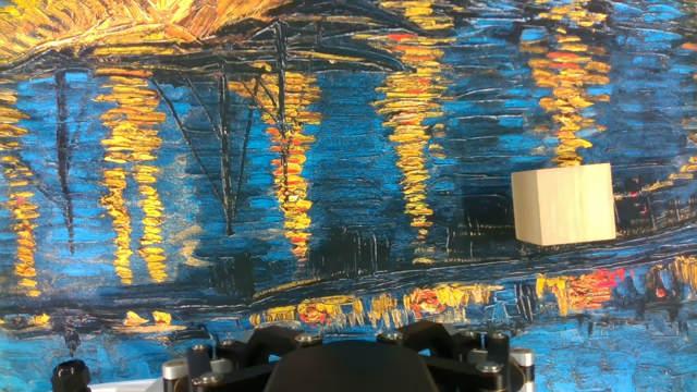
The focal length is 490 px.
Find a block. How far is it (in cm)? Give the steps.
Pixel: (562, 195)
Opposite edges: (560, 168), (567, 243)
Size in the image = √((567 - 560)² + (243 - 168)²) = 75 px
Actual size ≈ 6.0 cm
Distance from the camera = focal length · actual size / size in the image = 490 · 6.0 / 75 = 39.2 cm
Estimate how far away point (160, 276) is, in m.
0.445
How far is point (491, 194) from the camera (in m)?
0.448
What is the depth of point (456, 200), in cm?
44.8
